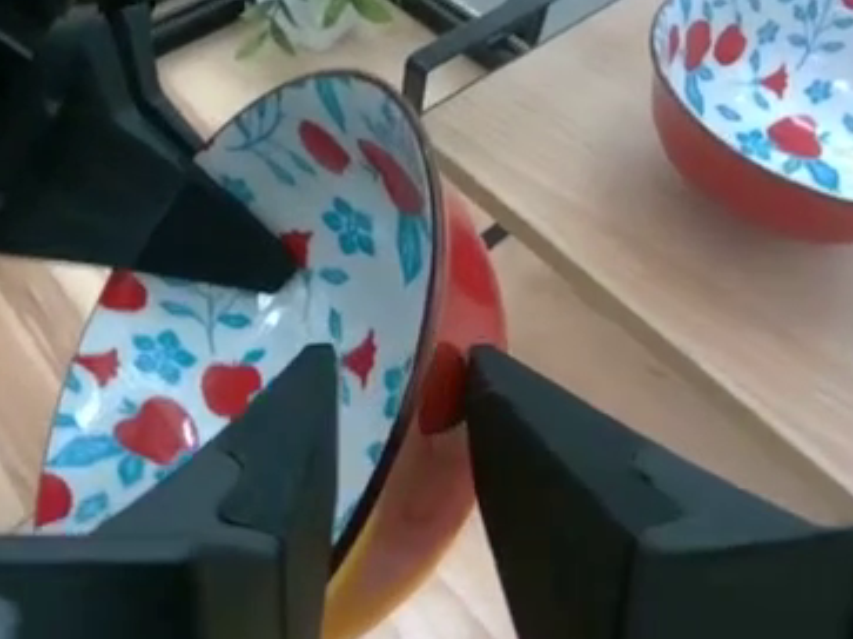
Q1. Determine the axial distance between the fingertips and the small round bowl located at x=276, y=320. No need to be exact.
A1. 76 millimeters

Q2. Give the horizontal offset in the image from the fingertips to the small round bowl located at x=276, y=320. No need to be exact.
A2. 23 millimeters left

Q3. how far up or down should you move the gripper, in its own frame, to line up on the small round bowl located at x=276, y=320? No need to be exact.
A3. 30 millimeters down

